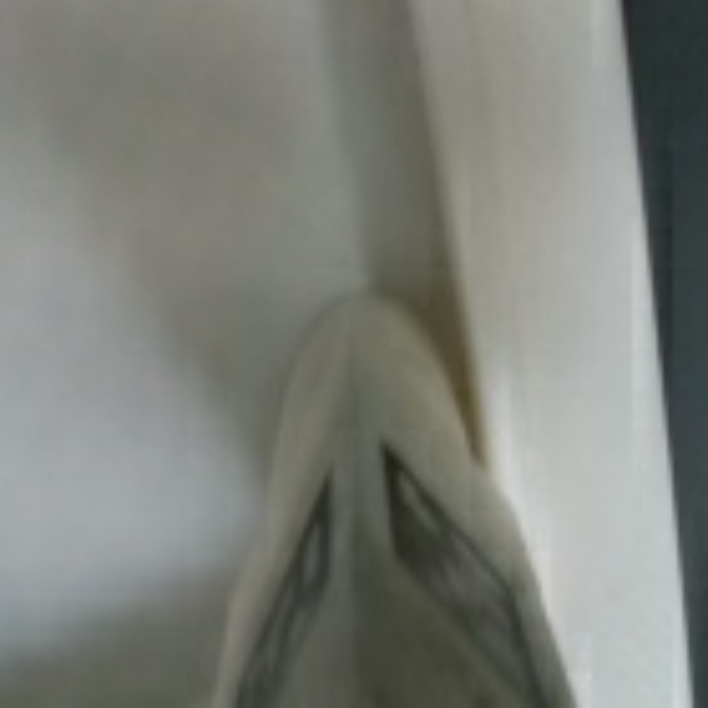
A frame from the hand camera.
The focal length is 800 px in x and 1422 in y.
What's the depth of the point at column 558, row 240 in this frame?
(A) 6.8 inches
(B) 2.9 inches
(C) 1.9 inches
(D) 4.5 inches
D
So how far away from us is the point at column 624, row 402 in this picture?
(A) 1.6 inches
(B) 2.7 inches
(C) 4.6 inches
C
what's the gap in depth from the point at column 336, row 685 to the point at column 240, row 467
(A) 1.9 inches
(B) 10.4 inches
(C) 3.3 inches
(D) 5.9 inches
C
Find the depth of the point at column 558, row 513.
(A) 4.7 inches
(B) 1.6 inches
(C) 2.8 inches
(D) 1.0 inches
A
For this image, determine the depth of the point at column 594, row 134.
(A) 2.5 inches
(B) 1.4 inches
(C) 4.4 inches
C
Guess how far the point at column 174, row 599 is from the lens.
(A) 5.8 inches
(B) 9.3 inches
A
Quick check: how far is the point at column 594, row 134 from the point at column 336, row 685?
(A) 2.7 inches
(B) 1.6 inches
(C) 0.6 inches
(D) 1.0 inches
A
